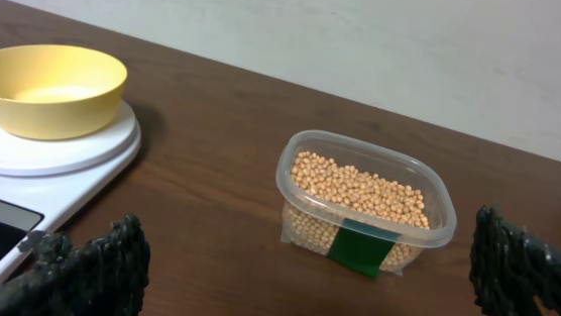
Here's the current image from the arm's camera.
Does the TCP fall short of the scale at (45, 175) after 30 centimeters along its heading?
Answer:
no
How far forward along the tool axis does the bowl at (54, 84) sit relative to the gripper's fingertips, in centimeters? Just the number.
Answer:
24.5
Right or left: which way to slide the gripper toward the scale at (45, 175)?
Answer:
left
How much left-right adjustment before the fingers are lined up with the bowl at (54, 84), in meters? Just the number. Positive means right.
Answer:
-0.254
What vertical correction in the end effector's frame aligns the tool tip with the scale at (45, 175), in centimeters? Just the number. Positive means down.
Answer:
7.0
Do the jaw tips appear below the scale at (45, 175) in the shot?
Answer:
yes
